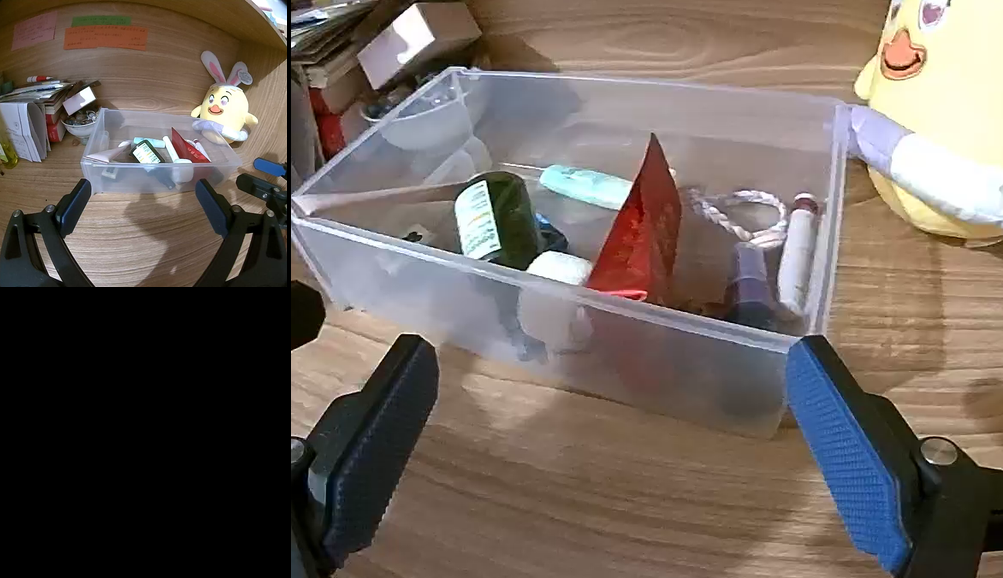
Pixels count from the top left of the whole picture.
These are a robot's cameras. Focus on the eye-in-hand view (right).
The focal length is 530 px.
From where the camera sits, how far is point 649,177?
9.88 inches

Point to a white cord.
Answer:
(747,213)

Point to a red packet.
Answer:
(645, 235)

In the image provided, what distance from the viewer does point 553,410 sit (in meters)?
0.232

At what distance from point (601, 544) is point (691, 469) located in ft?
0.157

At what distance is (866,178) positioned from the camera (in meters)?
0.325

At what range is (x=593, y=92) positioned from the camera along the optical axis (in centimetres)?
29.5

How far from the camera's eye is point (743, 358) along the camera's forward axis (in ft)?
0.553

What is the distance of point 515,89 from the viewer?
31.4 centimetres

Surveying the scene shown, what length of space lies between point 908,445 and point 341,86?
42.3cm

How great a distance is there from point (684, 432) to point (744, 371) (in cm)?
5.9

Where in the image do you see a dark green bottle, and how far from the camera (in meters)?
(494, 218), 0.248 meters

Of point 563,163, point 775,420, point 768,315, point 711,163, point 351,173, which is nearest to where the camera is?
point 775,420

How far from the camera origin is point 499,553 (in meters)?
0.185

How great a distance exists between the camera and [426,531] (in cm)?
19.0

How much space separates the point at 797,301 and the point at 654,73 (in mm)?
231

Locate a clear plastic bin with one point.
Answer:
(413, 239)

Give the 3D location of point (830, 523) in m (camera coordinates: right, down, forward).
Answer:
(0.072, 0.093, 0.184)

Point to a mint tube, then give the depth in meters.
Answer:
(588,184), 0.316 meters

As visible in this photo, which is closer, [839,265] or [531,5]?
[839,265]

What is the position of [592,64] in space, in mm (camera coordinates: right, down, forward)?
(-42, -175, 388)

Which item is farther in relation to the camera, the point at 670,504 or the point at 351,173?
the point at 351,173
